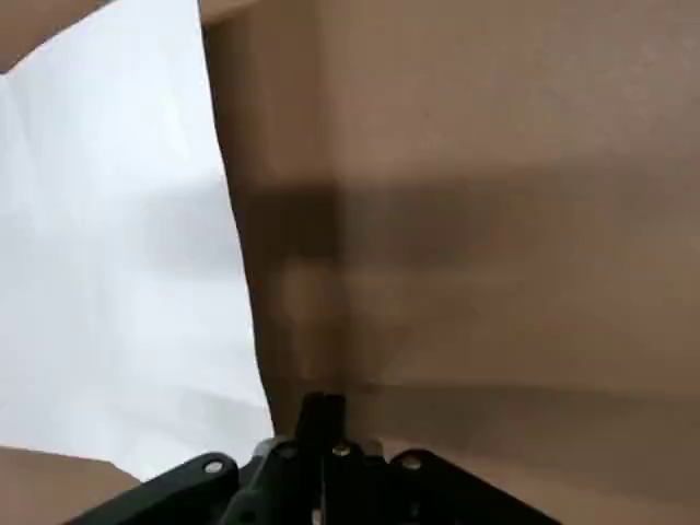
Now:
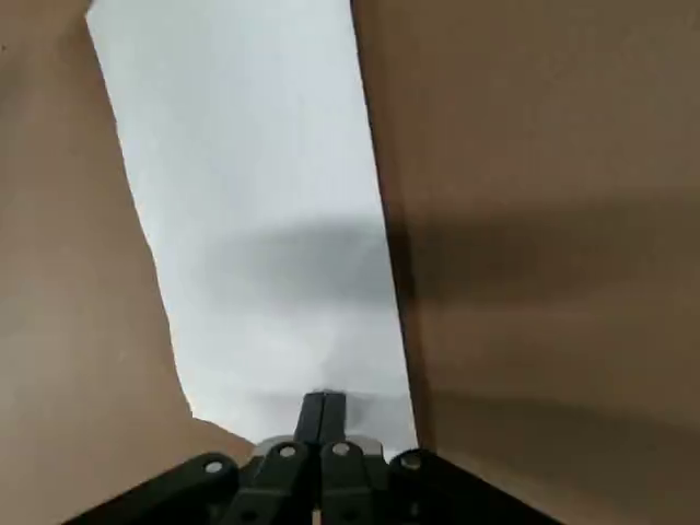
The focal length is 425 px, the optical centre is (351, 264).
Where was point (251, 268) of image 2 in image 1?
out of view
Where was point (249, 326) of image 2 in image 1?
out of view
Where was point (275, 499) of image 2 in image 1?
on the gripper
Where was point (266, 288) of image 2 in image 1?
out of view
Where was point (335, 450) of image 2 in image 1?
on the gripper
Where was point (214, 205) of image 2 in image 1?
out of view
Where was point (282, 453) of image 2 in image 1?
on the gripper
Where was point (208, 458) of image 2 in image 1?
on the gripper
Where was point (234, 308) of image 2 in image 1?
out of view
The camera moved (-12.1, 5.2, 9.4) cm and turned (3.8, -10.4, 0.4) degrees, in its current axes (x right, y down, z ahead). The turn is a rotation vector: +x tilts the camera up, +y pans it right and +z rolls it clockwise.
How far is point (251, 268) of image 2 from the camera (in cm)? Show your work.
Same point in image 1: out of view, so can't triangulate
Estimated depth ~ 17.1 cm
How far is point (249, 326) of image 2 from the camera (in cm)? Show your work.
Same point in image 1: out of view, so can't triangulate
Estimated depth ~ 17.9 cm
